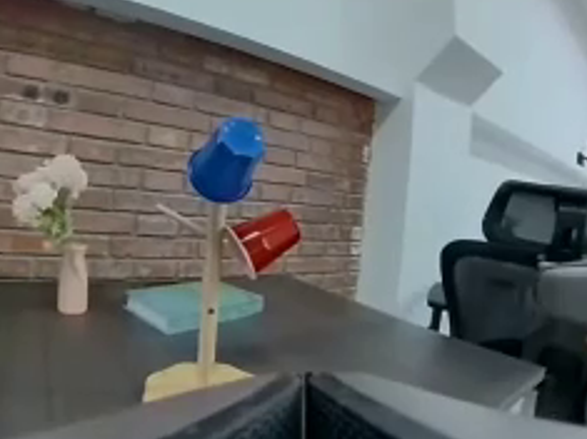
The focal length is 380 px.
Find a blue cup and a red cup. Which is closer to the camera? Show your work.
Blue cup: at (223, 165), depth ≈ 36.5 cm
Red cup: at (268, 238), depth ≈ 44.1 cm
Depths: 36.5 < 44.1
Answer: blue cup
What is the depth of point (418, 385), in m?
0.530
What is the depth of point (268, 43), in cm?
99.7
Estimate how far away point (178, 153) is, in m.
1.001
